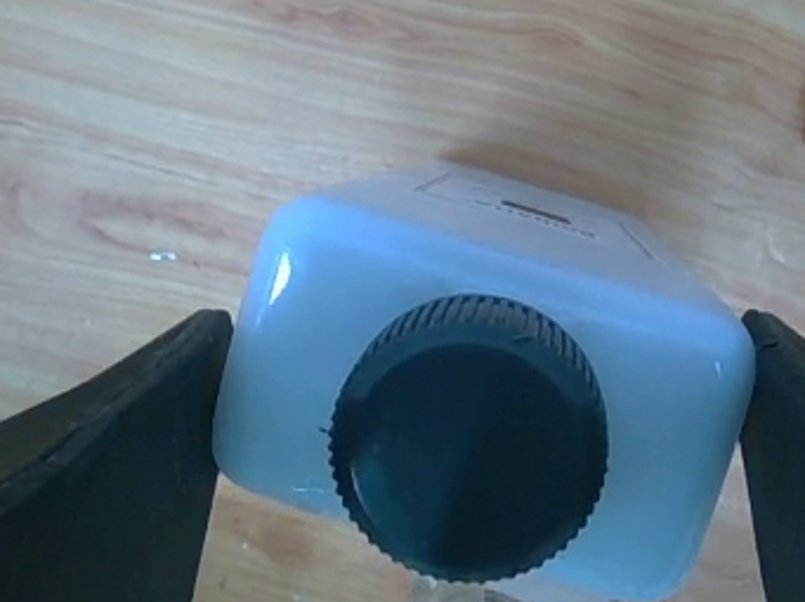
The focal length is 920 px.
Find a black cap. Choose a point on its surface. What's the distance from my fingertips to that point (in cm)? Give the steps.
Where the fingertips would meet: at (487, 337), depth ≈ 14.9 cm
Black cap: at (468, 435), depth ≈ 11.1 cm
Ahead = object depth - fingertip depth = 11.1 - 14.9 = -3.8 cm
Right of the fingertips ≈ -0.1 cm
Down from the fingertips ≈ 0.7 cm
Straight-line distance = √(ahead² + right² + down²) = √((-3.8)² + (-0.1)² + 0.7²) = 3.9 cm
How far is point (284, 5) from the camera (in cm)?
28.7
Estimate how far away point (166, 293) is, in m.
0.307
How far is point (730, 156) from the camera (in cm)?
28.2
